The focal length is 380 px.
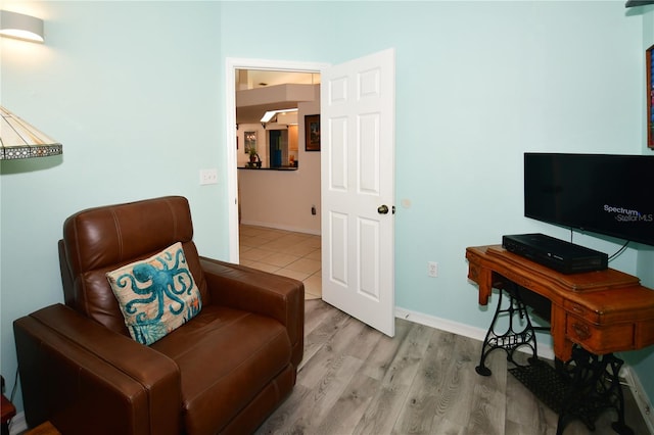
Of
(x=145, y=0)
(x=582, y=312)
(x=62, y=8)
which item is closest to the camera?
(x=582, y=312)

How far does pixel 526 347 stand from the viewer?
250 centimetres

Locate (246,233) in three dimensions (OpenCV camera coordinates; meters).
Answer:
(-1.33, 0.26, 6.29)

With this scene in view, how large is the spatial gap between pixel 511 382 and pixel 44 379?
7.57 ft

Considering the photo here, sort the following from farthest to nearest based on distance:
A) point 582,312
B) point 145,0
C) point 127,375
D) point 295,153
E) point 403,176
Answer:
point 295,153, point 403,176, point 145,0, point 582,312, point 127,375

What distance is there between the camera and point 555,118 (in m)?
2.26

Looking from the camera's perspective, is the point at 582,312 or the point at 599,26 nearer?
the point at 582,312

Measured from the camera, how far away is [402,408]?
6.46 feet

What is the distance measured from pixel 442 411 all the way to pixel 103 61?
8.48 feet

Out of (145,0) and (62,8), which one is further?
(145,0)

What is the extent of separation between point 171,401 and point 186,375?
0.17 m

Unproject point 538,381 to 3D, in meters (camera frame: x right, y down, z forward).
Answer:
(1.19, 0.93, 2.14)

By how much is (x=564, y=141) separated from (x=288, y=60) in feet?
6.66

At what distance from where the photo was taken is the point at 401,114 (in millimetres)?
2834

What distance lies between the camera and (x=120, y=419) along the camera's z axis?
1183 millimetres

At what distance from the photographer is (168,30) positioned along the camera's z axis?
240cm

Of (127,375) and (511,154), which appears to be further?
(511,154)

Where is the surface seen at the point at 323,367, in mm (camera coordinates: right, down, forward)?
(-22, 931, 2354)

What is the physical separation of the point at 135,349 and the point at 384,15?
2721 mm

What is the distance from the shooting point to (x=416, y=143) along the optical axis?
2.79 metres

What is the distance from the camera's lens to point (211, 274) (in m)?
2.16

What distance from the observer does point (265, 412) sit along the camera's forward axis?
68.0 inches

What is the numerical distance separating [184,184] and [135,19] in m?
1.02
